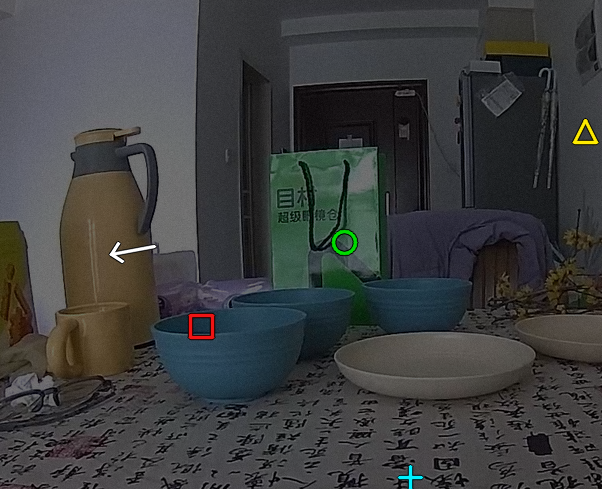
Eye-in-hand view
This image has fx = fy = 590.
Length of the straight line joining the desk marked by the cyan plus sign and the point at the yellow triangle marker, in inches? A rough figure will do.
108 in.
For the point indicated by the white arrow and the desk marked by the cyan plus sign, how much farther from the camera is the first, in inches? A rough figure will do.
18 in.
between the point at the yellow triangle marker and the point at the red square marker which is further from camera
The point at the yellow triangle marker.
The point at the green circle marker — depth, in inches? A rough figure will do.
36 in.
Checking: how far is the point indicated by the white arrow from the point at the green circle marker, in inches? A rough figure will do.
14 in.
